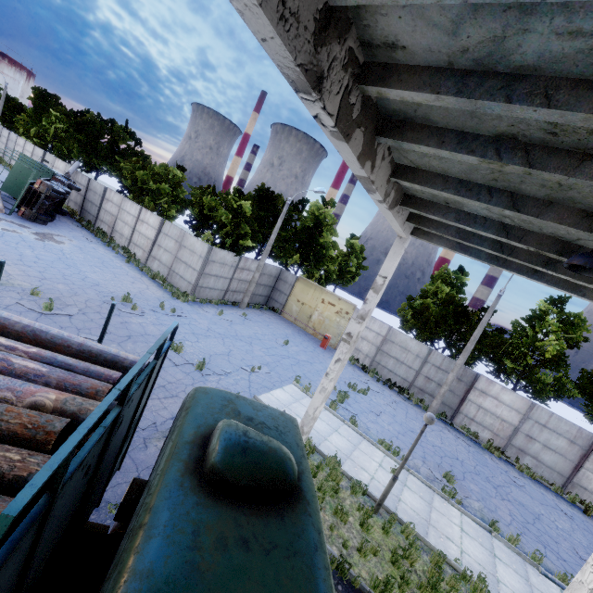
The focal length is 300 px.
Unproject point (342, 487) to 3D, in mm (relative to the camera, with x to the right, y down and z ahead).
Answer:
(1414, 5899, 9141)

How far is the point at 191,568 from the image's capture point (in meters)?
2.10

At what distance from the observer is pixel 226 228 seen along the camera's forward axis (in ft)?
68.5

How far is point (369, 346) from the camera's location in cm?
2209

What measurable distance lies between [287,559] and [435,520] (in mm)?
9938

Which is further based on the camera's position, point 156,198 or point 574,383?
point 156,198

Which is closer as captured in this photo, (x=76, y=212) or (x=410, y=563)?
(x=410, y=563)

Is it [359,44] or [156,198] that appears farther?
[156,198]

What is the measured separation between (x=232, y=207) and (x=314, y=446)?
58.5 ft

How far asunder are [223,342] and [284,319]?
34.4ft

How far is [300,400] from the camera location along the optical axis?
1316cm

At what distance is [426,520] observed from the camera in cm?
945

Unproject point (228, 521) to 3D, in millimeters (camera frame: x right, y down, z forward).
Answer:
(-581, 1918, 2531)

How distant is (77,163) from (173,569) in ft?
117

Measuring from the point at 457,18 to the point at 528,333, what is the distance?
2254 centimetres

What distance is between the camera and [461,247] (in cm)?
786

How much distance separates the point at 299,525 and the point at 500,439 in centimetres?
2042

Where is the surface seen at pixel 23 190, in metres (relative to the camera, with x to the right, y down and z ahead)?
(-17.23, -6.70, 18.72)

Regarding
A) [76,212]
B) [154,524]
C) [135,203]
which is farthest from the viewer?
[76,212]

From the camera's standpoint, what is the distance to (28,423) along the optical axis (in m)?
2.59

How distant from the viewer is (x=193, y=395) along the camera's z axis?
13.5ft

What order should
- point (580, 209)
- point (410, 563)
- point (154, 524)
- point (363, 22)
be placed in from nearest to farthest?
point (154, 524), point (363, 22), point (580, 209), point (410, 563)

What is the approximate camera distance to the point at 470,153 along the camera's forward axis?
12.7 ft
